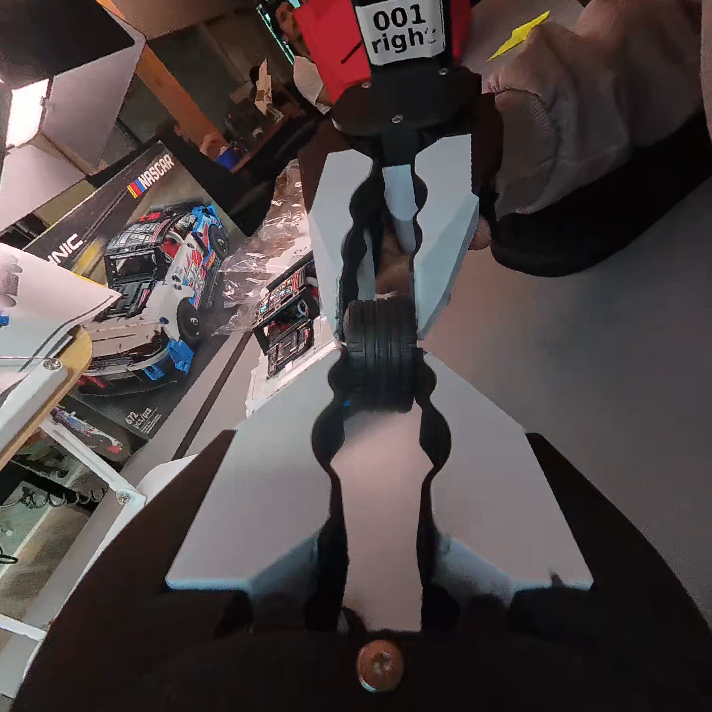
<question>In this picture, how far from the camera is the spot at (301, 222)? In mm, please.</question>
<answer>633</answer>
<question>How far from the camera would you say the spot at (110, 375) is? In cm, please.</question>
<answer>58.0</answer>
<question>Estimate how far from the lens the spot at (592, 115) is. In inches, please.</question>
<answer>9.8</answer>
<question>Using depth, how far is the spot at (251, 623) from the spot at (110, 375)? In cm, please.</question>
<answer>60.8</answer>
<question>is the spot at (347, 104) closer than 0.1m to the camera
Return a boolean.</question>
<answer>false</answer>
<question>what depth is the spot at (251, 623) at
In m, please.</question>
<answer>0.062</answer>
